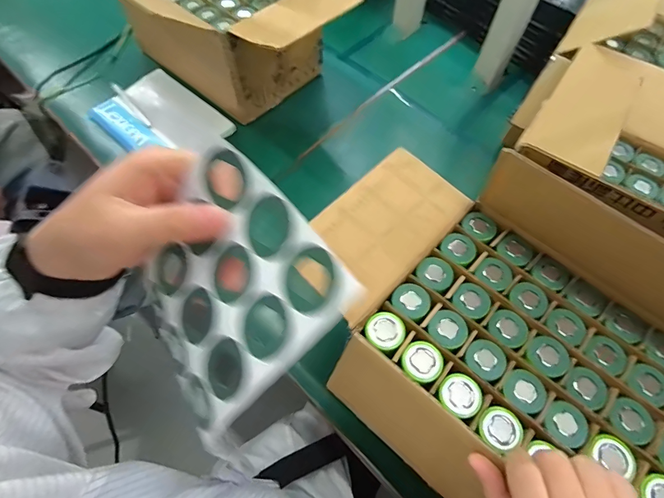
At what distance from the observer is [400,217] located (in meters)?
0.361

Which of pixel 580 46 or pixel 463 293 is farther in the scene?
pixel 580 46

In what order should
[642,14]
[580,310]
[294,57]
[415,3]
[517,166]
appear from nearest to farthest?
[517,166], [580,310], [642,14], [294,57], [415,3]

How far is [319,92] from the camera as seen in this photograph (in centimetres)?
70.7

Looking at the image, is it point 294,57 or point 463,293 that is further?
point 294,57

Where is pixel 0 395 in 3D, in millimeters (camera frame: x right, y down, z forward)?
(-246, 109, 285)

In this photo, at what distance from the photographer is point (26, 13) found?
1.118 meters

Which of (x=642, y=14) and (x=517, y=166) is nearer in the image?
(x=517, y=166)

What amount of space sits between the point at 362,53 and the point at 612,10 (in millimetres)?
395

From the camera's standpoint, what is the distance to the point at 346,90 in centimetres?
73.0

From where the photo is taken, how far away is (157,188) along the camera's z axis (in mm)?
210

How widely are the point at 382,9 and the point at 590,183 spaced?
0.662 metres

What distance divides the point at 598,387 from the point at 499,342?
3.18 inches

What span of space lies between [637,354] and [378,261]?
0.228 metres

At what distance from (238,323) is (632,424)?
1.019 ft

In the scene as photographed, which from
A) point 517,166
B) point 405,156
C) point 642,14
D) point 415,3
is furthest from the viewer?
point 415,3

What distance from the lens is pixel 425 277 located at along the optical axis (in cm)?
35.1

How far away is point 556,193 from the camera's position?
30.9cm

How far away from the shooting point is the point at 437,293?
34.3 centimetres

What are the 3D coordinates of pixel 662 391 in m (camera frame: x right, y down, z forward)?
(0.265, 0.114, 0.308)

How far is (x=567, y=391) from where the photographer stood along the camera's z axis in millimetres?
305

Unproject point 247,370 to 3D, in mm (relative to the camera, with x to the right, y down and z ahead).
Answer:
(-41, 59, 187)

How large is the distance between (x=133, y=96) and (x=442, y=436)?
71.0 centimetres
